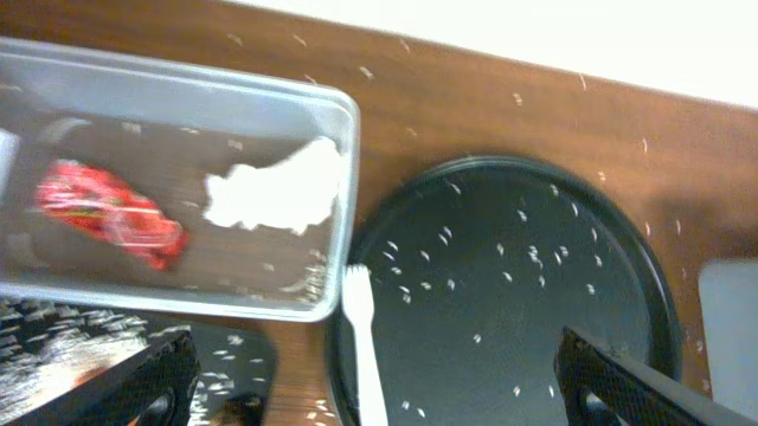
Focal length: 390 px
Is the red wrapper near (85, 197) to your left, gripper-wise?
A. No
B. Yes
B
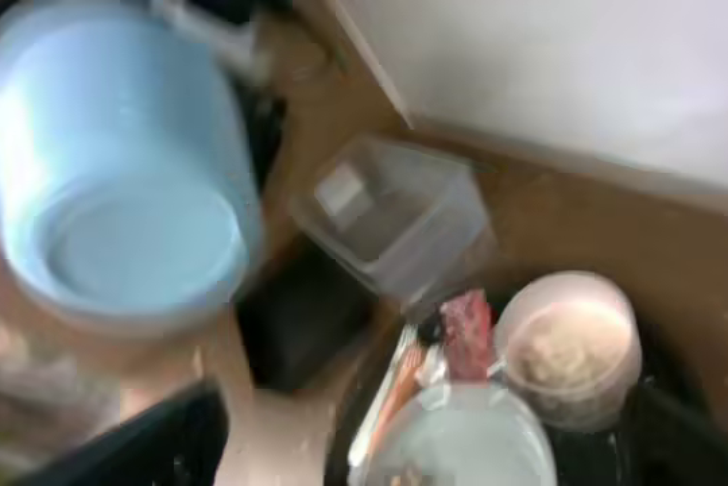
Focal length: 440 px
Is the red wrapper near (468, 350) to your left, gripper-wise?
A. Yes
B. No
B
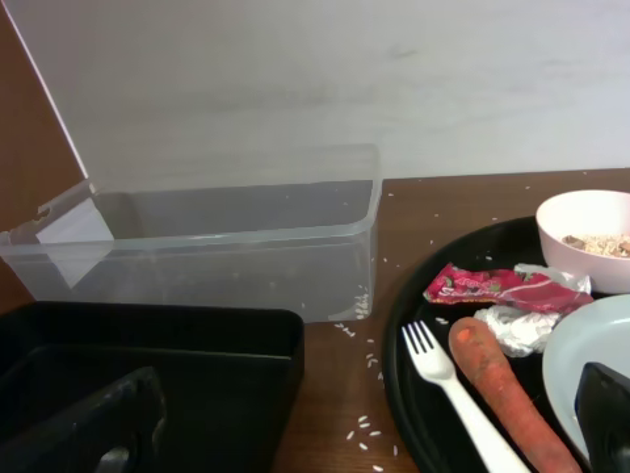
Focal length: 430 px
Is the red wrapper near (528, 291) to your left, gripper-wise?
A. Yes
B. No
B
